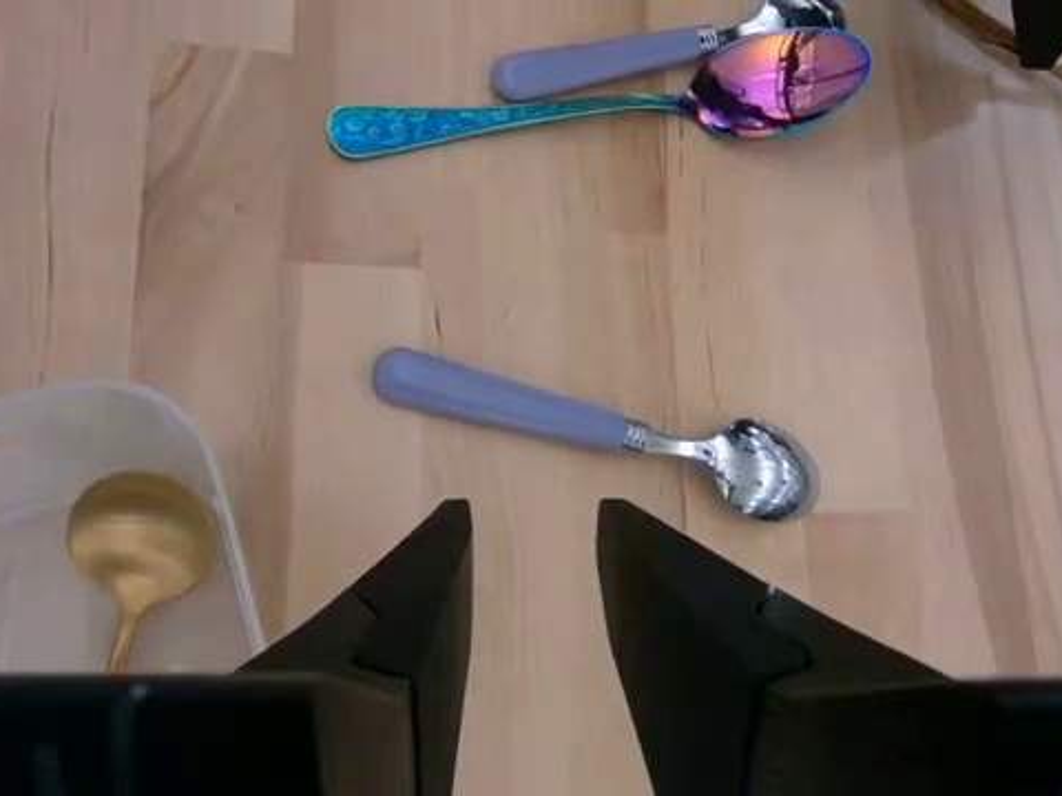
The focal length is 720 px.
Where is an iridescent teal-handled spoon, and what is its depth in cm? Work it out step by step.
Position in the image: (784, 76)
Edge pixels: (348, 158), (871, 67)
Span in pixels = sqrt((871 - 348)^2 + (158 - 67)^2) = 531 px
True span ≈ 19.6 cm
Distance = focal length * true span / span in pixels = 720 * 19.6 / 531 = 26.6 cm
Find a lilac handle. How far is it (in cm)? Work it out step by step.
Position in the image: (430, 385)
Edge pixels: (373, 370), (625, 432)
Span in pixels = sqrt((625 - 373)^2 + (432 - 370)^2) = 260 px
True span ≈ 8.6 cm
Distance = focal length * true span / span in pixels = 720 * 8.6 / 260 = 23.8 cm
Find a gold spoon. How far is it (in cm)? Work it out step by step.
Position in the image: (140, 538)
Edge pixels: (71, 509), (170, 598)
Span in pixels = sqrt((170 - 71)^2 + (598 - 509)^2) = 133 px
True span ≈ 3.6 cm
Distance = focal length * true span / span in pixels = 720 * 3.6 / 133 = 19.5 cm
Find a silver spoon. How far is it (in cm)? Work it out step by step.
Position in the image: (759, 465)
Edge pixels: (386, 352), (818, 489)
Span in pixels = sqrt((818 - 386)^2 + (489 - 352)^2) = 453 px
True span ≈ 16.2 cm
Distance = focal length * true span / span in pixels = 720 * 16.2 / 453 = 25.7 cm
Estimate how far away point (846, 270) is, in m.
0.281
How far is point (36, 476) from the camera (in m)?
0.209
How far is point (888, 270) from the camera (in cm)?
28.5
